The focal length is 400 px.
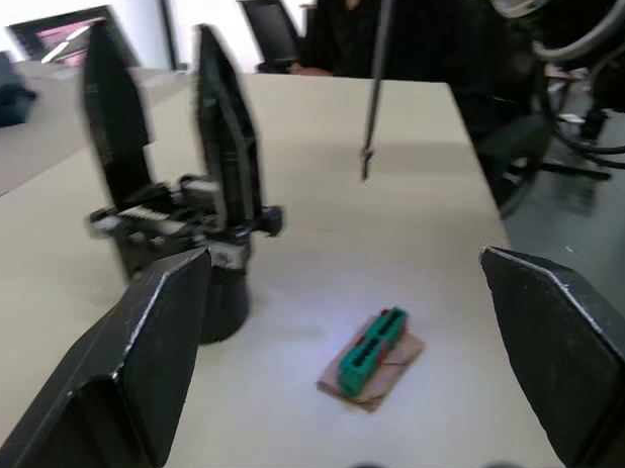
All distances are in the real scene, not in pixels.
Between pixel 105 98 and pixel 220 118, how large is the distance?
5.6 cm

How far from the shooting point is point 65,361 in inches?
2.43

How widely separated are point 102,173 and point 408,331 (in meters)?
0.16

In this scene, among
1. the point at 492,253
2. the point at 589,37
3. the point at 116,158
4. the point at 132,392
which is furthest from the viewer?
the point at 589,37

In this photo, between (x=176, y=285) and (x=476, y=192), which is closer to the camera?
(x=176, y=285)

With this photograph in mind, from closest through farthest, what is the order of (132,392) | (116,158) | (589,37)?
1. (132,392)
2. (116,158)
3. (589,37)

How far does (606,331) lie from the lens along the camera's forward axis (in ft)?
0.20

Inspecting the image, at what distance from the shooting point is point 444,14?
0.81 metres

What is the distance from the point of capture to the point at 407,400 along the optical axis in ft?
0.55

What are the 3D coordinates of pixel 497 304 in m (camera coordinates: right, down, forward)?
(0.043, 0.017, 0.092)

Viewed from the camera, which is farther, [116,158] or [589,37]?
[589,37]

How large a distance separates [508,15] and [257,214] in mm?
243

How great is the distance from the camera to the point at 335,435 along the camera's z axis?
15.5cm

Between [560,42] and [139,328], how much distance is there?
33.3 centimetres

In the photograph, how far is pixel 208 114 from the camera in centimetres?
13.9

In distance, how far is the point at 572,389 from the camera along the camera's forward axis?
66mm

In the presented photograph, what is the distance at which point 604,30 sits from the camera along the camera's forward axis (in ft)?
0.84

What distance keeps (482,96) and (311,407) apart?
0.84 meters

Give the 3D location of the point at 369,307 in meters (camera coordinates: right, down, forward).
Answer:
(0.030, 0.039, 0.212)

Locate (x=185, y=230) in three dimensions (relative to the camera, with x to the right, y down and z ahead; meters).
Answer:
(-0.053, -0.001, 0.166)

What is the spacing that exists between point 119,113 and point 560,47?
29.4 cm

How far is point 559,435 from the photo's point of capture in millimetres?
70
